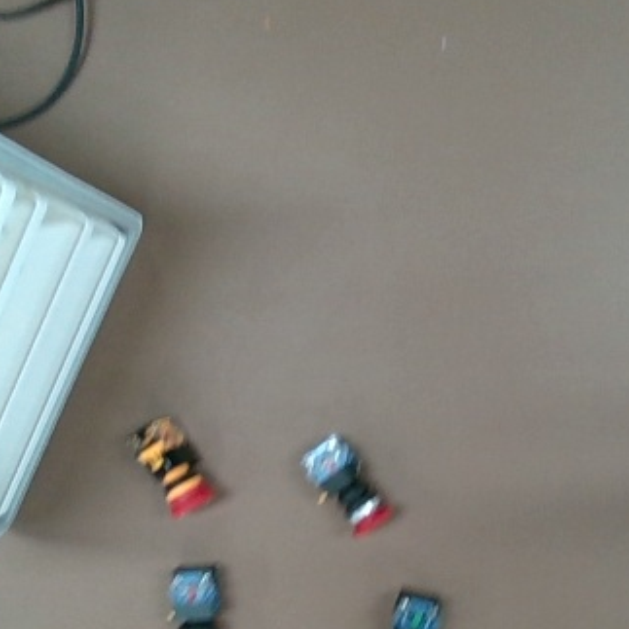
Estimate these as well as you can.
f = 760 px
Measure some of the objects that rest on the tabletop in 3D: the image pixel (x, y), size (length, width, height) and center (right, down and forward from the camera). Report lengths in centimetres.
small toy figure: [160, 444], [7.8, 3.5, 3.6], [-11.2, 12.1, 60.2] cm
small toy figure: [332, 466], [8.1, 4.0, 2.6], [2.5, 13.6, 59.2] cm

